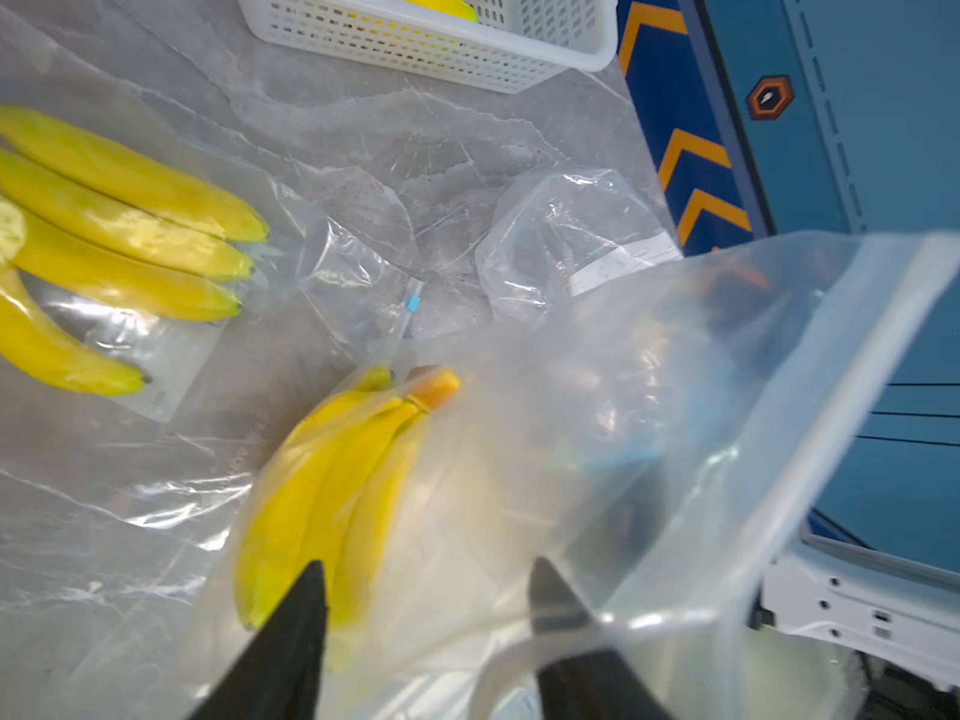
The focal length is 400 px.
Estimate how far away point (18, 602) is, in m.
0.265
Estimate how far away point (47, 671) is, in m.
0.269
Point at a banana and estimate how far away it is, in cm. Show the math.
Position in the image: (92, 216)
Edges: (85, 240), (105, 196)
Span in the image = sqrt((105 - 85)^2 + (240 - 196)^2) = 48 px
Actual span ≈ 3.1 cm
Distance = focal length * actual span / span in the image = 400 * 3.1 / 48 = 25.8 cm
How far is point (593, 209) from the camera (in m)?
0.339
